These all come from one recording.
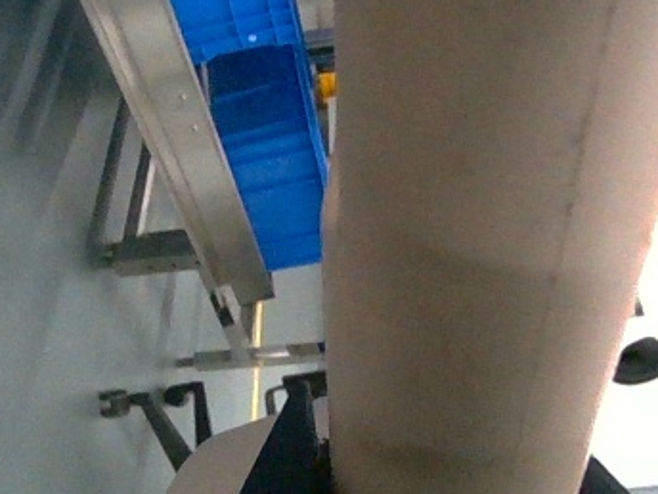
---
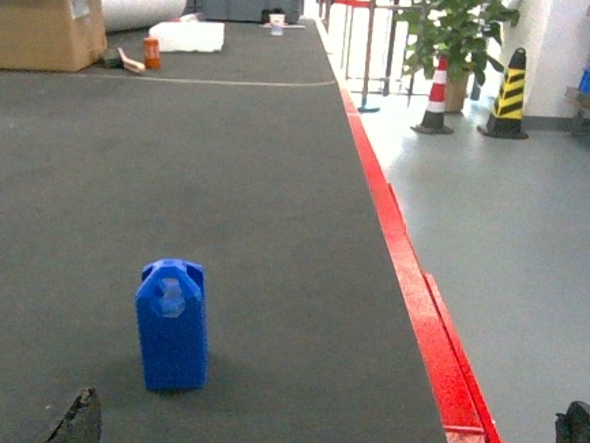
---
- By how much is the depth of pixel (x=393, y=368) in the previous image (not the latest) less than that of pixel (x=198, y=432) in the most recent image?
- 291 mm
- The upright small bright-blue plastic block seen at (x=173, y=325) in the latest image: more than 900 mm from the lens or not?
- no
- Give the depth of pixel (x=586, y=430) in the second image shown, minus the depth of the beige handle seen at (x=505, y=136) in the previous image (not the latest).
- 33 mm
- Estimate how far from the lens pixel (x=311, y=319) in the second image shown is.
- 486 mm
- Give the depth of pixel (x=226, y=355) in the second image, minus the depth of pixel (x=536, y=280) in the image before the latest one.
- 372 mm
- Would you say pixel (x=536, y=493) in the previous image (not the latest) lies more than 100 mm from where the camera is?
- no
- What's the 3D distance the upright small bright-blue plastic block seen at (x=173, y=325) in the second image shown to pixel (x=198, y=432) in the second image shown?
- 74 mm
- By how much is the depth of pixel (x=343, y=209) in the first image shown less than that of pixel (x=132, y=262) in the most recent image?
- 509 mm
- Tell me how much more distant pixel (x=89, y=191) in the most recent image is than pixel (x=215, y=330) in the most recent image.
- 295 mm
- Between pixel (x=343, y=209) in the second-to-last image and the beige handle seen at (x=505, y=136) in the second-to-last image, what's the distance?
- 15 mm
